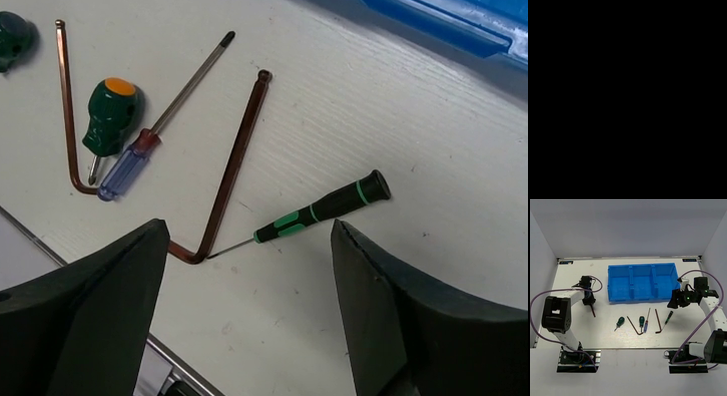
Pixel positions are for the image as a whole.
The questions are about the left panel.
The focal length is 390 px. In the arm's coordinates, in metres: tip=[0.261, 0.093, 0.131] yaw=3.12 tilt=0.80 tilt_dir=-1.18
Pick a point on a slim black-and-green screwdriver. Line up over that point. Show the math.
Slim black-and-green screwdriver: at (330, 204)
Where the gripper would land: (327, 183)
Offset right in the picture ≈ 0.006 m
Offset up in the picture ≈ -0.011 m
Picture right, in the arm's axes = (cos(yaw), sin(yaw)) = (cos(3.12), sin(3.12)) = (-1.000, 0.022)
Picture up, in the arm's axes = (-sin(yaw), cos(yaw)) = (-0.022, -1.000)
Move = offset right * picture right + offset up * picture up = 0.006 * (-1.000, 0.022) + (-0.011) * (-0.022, -1.000) = (-0.006, 0.011) m
Target = tip + move = (0.261, 0.093) + (-0.006, 0.011) = (0.255, 0.104) m
Distance to move = sqrt((-0.006)^2 + 0.011^2) = 0.013 m
Lined up before moving (within 0.02 m)? 0.013 < 0.02, so yes
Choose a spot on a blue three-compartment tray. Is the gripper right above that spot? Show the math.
Blue three-compartment tray: at (466, 9)
Where the gripper would land: (327, 183)
Offset right in the picture ≈ 0.072 m
Offset up in the picture ≈ 0.091 m
Picture right, in the arm's axes = (cos(yaw), sin(yaw)) = (cos(3.12), sin(3.12)) = (-1.000, 0.022)
Picture up, in the arm's axes = (-sin(yaw), cos(yaw)) = (-0.022, -1.000)
Move = offset right * picture right + offset up * picture up = 0.072 * (-1.000, 0.022) + 0.091 * (-0.022, -1.000) = (-0.074, -0.089) m
Target = tip + move = (0.261, 0.093) + (-0.074, -0.089) = (0.187, 0.004) m
Distance to move = sqrt((-0.074)^2 + (-0.089)^2) = 0.116 m
Lined up (within 0.02 m)? 0.116 >= 0.02, so no
